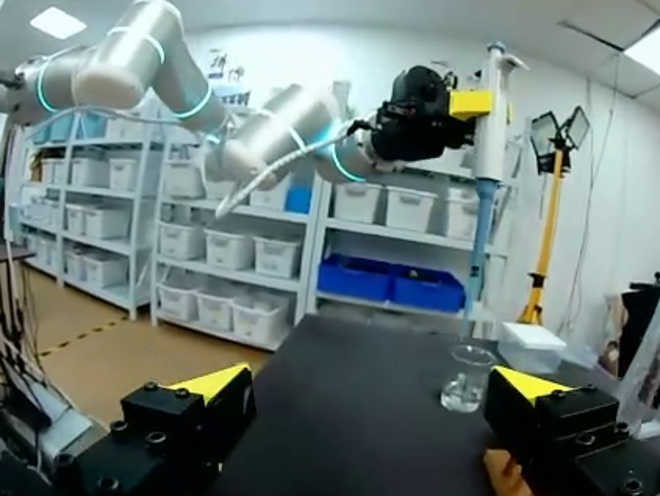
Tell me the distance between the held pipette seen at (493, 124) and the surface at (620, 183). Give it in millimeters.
roughly 2919 mm

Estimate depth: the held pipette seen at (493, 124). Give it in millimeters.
roughly 252 mm

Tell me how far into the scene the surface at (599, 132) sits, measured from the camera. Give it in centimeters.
roughly 197.1 cm

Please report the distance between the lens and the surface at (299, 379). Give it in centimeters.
roughly 45.9 cm

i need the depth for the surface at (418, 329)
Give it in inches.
roughly 83.2 in

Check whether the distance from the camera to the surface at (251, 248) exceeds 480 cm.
no

